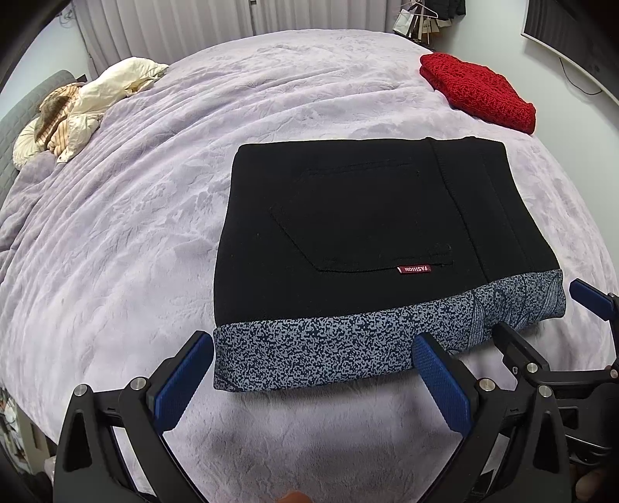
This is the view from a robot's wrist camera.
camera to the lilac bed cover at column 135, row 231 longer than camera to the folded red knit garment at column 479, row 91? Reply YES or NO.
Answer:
NO
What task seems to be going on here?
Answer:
Clothes are being folded on a bed.
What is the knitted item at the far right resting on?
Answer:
The bed
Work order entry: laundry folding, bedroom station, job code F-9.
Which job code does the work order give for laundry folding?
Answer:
The job code for laundry folding is F-9.
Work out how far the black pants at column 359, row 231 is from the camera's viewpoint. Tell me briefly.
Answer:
Roughly 0.155 m.
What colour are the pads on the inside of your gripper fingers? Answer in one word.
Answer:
Blue
